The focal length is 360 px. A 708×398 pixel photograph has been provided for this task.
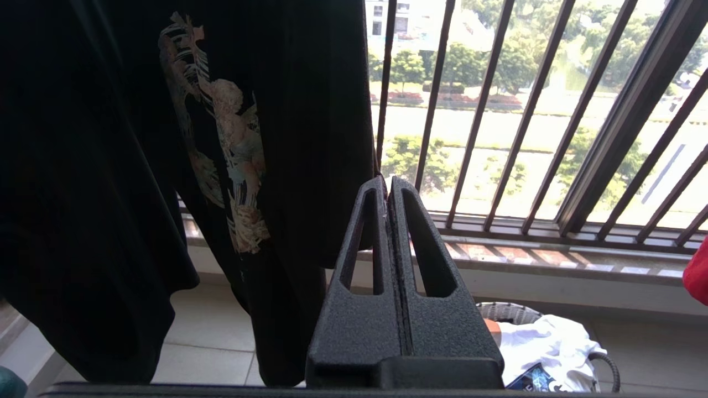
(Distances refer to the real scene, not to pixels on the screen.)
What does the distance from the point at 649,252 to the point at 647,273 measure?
0.109 m

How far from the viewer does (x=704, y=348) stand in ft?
4.170

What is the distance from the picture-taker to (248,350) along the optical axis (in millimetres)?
1217

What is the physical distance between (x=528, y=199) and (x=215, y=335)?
1189mm

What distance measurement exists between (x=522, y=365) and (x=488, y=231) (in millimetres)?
530

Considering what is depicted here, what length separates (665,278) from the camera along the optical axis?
3.928ft

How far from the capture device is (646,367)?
1.220 m

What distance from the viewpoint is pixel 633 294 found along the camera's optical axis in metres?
1.273

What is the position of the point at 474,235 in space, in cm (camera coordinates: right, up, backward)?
(42.9, -11.7, -127.4)

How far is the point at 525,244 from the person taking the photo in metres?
1.268

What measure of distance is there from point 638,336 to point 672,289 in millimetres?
210

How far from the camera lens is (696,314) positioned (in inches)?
51.57

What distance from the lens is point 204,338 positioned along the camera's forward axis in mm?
1239

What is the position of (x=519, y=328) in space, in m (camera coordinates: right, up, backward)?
(0.418, -0.317, -0.899)

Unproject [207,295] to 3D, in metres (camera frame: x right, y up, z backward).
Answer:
(-0.542, -0.348, -1.340)

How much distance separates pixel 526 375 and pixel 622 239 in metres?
0.769

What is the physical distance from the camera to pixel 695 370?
1.218 meters
